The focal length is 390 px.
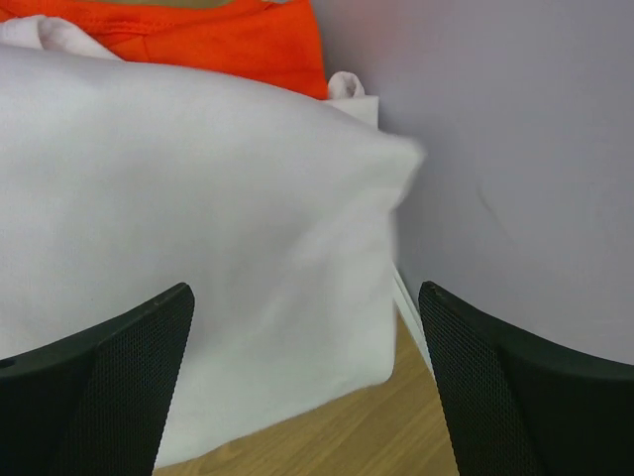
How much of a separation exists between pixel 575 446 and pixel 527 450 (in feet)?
0.044

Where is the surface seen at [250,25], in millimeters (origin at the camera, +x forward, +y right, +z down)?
(215, -39, -120)

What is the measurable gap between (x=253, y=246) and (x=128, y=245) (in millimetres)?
58

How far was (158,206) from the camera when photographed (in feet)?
0.582

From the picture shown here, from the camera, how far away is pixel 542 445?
6.8 cm

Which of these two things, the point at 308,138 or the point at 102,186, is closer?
the point at 102,186

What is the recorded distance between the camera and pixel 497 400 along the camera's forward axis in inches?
3.33

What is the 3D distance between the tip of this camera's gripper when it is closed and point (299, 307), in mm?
69

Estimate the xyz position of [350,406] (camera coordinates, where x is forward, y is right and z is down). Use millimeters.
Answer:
(285, 22, 122)

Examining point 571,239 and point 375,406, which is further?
point 375,406

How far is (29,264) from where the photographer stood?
0.157m

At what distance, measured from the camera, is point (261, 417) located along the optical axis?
203 mm

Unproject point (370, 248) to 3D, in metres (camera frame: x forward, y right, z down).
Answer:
(0.227, 0.030, 0.005)

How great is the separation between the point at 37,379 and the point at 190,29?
191mm

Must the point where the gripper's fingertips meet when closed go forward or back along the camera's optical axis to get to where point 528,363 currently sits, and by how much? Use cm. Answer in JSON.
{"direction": "back", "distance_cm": 7.5}

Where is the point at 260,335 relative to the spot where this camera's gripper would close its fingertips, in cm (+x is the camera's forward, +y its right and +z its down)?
(5.7, -2.6, 3.1)

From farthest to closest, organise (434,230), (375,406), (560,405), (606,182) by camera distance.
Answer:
(375,406) → (434,230) → (606,182) → (560,405)

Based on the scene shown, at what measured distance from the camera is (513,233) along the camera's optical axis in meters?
0.201

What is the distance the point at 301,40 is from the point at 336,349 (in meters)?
0.181

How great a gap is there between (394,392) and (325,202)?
174 mm

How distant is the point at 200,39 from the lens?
202 mm

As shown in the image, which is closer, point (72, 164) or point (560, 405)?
point (560, 405)

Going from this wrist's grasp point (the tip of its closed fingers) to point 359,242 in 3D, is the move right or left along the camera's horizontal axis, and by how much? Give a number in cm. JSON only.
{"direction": "right", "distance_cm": 2.9}

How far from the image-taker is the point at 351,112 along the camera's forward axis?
0.737 ft

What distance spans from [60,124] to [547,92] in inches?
7.58

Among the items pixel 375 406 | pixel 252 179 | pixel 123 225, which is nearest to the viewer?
pixel 123 225

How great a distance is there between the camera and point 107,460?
0.090m
